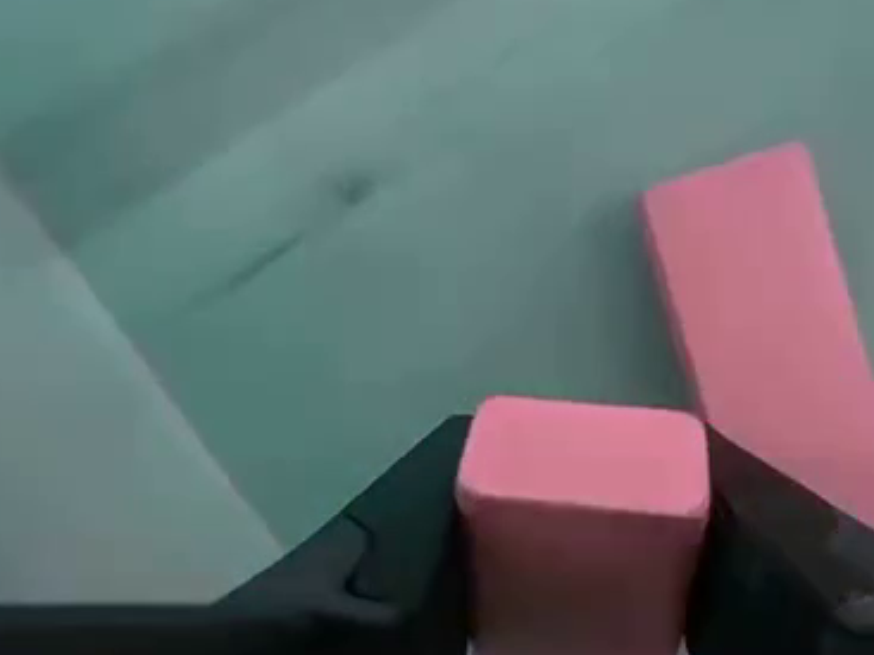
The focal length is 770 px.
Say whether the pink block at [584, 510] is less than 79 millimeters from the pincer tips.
yes
